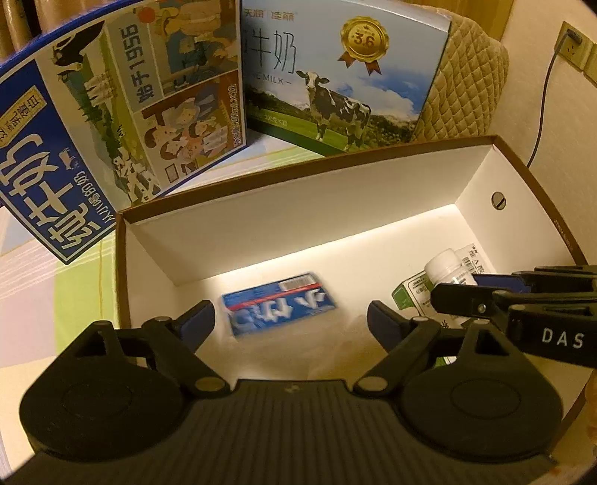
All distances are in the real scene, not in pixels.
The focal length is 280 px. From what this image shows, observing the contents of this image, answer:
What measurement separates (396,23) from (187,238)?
24.8 centimetres

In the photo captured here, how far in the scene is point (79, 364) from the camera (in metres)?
0.055

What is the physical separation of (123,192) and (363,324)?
27.1 centimetres

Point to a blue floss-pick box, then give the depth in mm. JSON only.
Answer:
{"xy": [278, 304], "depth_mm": 210}

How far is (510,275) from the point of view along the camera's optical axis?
146 millimetres

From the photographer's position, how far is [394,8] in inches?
6.98

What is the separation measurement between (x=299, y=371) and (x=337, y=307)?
2.63 inches

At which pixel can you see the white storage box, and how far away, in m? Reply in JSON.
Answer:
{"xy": [283, 220], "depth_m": 0.212}

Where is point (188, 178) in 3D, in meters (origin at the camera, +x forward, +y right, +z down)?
(0.315, -0.122, -0.072)

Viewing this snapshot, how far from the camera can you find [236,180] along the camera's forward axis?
0.165 m

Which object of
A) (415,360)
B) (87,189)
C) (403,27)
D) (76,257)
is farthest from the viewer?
(76,257)

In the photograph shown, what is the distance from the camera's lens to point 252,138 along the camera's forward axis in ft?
1.185

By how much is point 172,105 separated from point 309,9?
0.532ft

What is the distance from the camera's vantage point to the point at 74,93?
0.146 m

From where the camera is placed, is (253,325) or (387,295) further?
(387,295)

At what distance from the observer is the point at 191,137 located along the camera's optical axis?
0.903 ft

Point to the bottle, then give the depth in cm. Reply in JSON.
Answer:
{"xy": [447, 266], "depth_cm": 16.1}

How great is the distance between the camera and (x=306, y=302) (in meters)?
0.212

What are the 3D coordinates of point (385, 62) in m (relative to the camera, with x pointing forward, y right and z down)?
(0.213, 0.088, -0.163)

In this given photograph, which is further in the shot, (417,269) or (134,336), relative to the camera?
(417,269)
